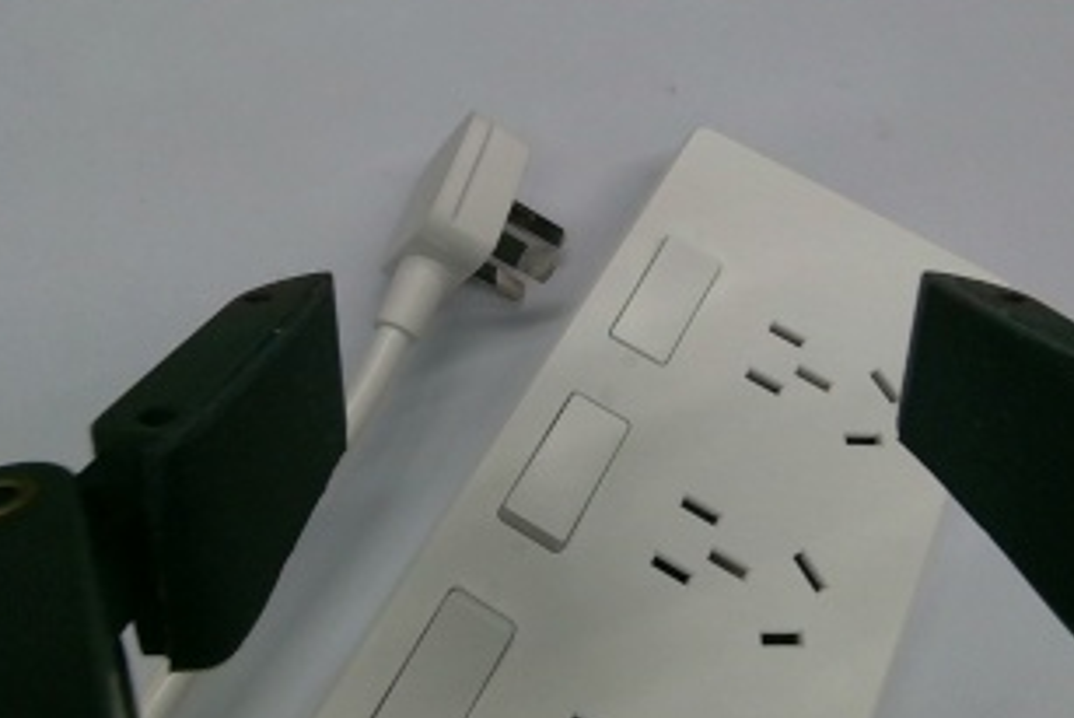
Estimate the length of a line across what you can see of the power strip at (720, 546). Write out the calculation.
True size ≈ 8.4 cm
Edge pixels: (514, 413), (890, 656)
Size in the image = √((890 - 514)² + (656 - 413)²) = 448 px
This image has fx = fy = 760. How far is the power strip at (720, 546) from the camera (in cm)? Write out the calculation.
Distance from the camera = focal length × true size / size in the image = 760 × 8.4 / 448 = 14.2 cm
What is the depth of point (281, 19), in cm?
22.1
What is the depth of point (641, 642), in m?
0.137
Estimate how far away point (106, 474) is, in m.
0.068
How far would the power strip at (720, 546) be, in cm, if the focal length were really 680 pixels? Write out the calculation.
Distance from the camera = focal length × true size / size in the image = 680 × 8.4 / 448 = 12.8 cm
